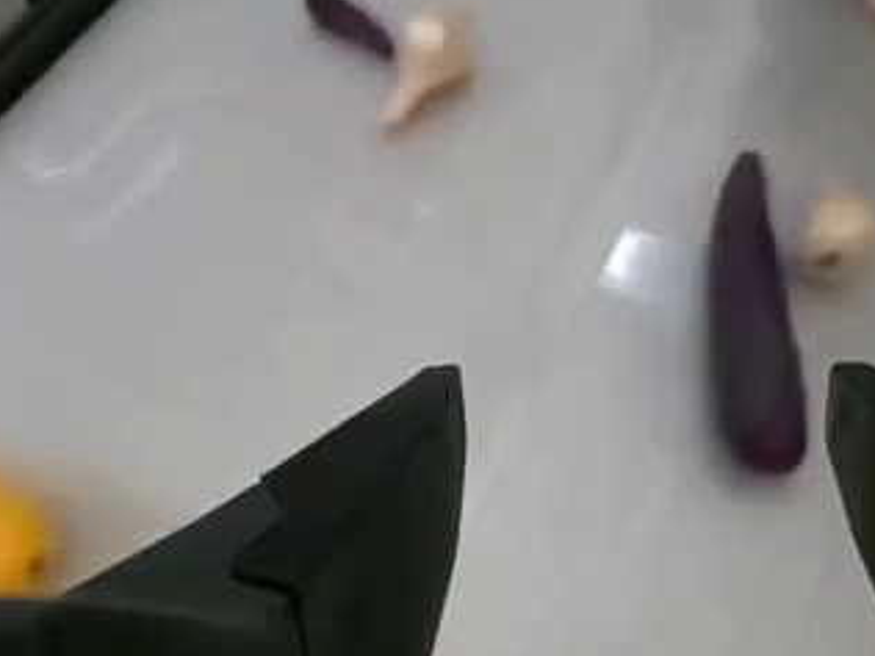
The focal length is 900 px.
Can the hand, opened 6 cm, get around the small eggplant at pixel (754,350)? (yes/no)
yes
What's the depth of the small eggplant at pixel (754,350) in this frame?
35.2 cm
